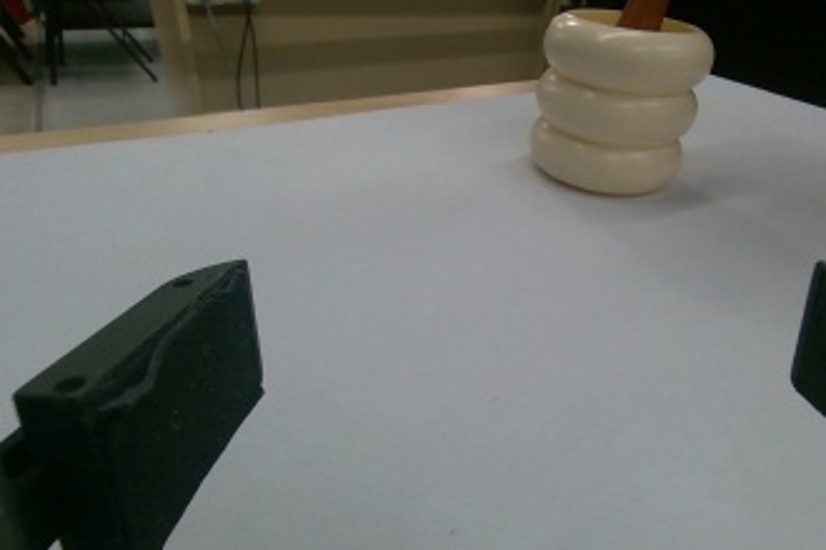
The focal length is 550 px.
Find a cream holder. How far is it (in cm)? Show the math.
Position in the image: (616, 101)
Edges: (605, 193), (631, 31)
Apparent span = √((631 − 605)² + (193 − 31)²) = 164 px
Real span ≈ 9.5 cm
Depth = focal length × real span / apparent span = 550 × 9.5 / 164 = 31.9 cm
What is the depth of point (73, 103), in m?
2.415
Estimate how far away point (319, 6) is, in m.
1.458
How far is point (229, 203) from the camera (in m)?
0.308
